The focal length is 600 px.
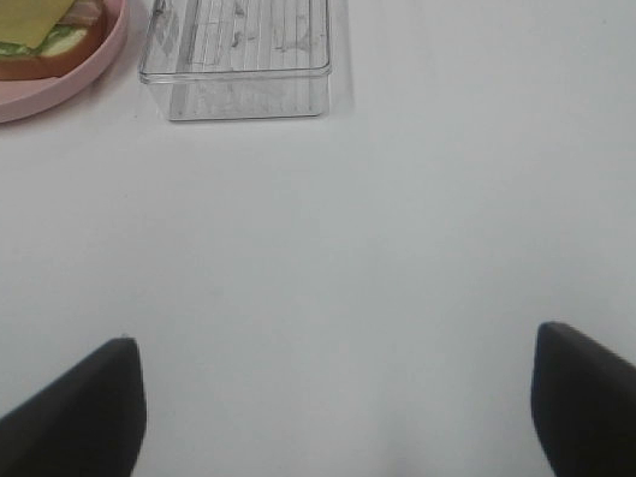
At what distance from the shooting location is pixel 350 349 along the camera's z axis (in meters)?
0.343

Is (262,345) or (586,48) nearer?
(262,345)

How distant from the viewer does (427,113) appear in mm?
437

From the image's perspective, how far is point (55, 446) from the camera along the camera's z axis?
0.087 m

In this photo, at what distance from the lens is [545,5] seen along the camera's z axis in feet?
1.625

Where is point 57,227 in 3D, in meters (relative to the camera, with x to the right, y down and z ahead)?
(-0.170, -0.007, 0.399)

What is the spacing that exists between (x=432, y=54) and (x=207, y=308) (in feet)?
0.876

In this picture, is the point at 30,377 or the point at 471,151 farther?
the point at 471,151

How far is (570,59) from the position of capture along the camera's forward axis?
0.459 meters

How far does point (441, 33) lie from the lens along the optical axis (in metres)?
0.484

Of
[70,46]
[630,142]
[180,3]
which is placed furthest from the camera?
[180,3]

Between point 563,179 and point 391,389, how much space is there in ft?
0.613

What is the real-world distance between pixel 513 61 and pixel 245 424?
332 mm

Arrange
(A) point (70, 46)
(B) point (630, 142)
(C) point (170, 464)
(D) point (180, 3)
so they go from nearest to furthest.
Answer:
(C) point (170, 464)
(B) point (630, 142)
(A) point (70, 46)
(D) point (180, 3)

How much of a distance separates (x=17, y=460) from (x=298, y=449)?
253 millimetres

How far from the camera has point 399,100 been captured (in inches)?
17.57

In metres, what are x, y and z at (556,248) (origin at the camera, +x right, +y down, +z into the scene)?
(0.147, 0.006, 0.371)

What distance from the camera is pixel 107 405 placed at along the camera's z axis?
10.3 cm

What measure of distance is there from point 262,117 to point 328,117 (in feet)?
0.160

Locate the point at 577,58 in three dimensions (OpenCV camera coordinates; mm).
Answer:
(200, -139, 459)

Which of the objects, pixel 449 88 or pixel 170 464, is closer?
pixel 170 464

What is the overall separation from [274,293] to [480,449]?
0.467ft

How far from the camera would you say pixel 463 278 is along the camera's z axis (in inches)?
14.30
